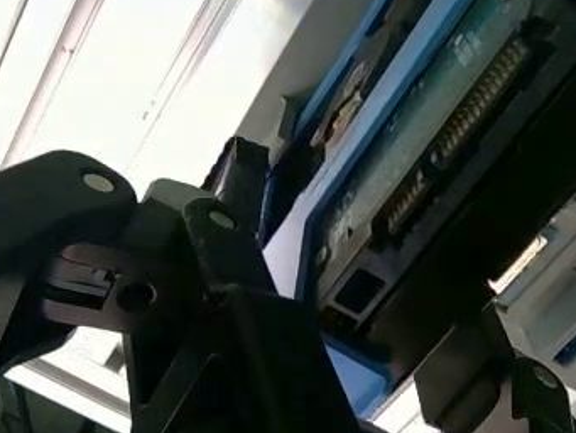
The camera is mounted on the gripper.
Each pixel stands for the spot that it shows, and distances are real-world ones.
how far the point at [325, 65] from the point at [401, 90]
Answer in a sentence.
The point at [325, 65] and the point at [401, 90] are 0.12 meters apart.
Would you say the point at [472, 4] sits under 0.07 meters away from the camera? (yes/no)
no
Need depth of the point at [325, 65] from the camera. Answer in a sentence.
The camera sees the point at [325, 65] at a depth of 0.25 meters.
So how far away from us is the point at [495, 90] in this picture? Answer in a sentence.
In this image, the depth of the point at [495, 90] is roughly 0.10 meters.
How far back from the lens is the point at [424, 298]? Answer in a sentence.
The camera is separated from the point at [424, 298] by 0.11 meters.
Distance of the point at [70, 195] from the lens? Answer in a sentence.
From where the picture was taken, the point at [70, 195] is about 0.10 meters away.
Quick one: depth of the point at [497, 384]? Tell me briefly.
The point at [497, 384] is at a depth of 0.12 meters.
